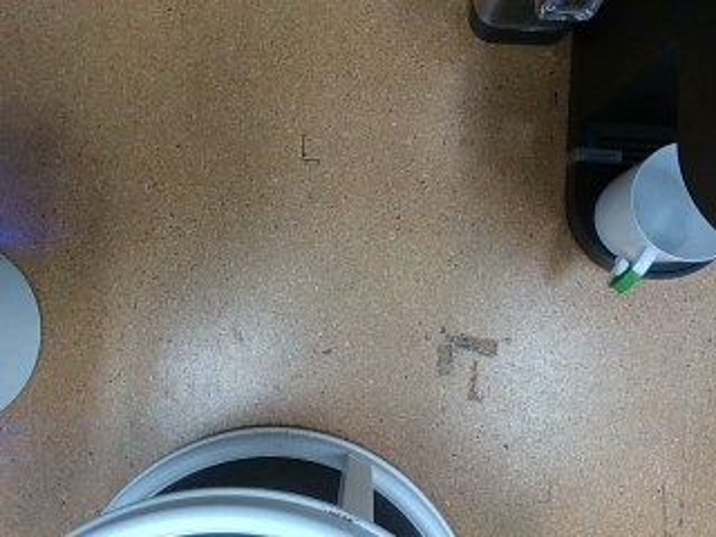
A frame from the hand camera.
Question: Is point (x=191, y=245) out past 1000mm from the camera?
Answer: no

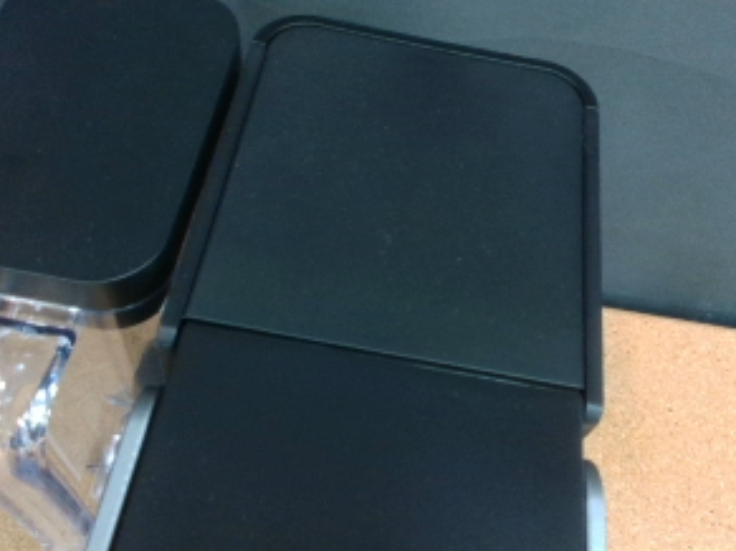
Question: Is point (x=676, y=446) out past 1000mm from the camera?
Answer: no

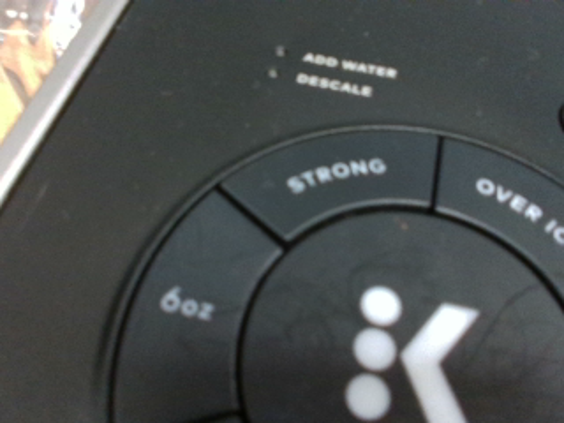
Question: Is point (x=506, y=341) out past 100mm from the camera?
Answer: no

